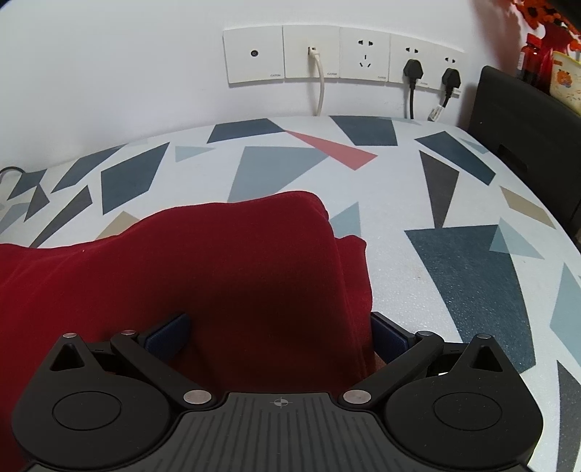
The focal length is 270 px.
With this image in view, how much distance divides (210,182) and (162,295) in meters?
0.174

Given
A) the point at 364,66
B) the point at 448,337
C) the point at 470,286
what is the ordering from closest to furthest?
the point at 448,337 → the point at 470,286 → the point at 364,66

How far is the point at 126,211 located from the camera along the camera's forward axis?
0.253 meters

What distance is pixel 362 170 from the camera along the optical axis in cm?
27.4

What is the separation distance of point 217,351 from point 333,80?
0.419 m

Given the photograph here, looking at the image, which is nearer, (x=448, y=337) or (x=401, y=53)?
(x=448, y=337)

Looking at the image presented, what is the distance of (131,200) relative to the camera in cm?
26.5

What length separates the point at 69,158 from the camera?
0.367m

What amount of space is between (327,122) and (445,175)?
19.5cm

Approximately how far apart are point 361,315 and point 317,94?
383 mm

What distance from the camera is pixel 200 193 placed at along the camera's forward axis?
0.261 m

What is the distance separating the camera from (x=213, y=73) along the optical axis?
0.338 m

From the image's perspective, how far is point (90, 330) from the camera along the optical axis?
0.125 m

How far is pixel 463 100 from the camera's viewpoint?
372 millimetres

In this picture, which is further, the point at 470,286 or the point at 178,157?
the point at 178,157

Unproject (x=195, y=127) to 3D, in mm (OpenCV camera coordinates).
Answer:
(-133, -207, 397)

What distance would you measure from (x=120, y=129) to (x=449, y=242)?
0.482 metres

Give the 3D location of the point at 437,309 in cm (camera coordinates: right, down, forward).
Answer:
(10.8, 3.7, 15.8)

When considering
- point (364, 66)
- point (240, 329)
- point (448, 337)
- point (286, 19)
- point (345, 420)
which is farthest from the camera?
point (364, 66)

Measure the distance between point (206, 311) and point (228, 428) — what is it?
0.265 feet

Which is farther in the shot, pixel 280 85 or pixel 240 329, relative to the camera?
pixel 280 85

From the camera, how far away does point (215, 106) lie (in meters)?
0.379

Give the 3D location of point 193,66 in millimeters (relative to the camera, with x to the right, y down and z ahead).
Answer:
(-124, -280, 323)
